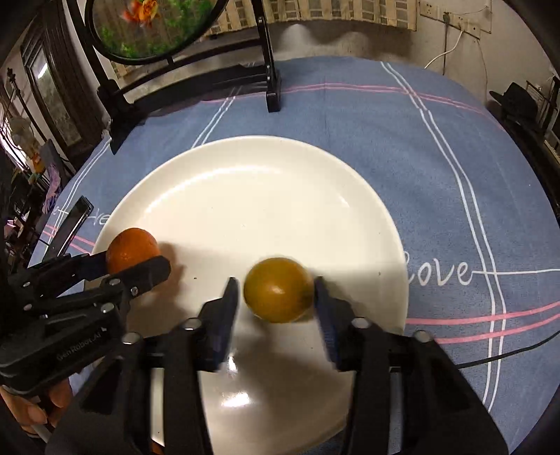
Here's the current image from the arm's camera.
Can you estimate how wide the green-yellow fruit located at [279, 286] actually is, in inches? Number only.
1.4

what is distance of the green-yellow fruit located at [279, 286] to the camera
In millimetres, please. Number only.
99

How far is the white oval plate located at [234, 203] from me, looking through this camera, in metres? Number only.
0.181

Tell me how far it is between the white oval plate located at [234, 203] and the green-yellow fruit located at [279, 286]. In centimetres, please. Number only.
10.3

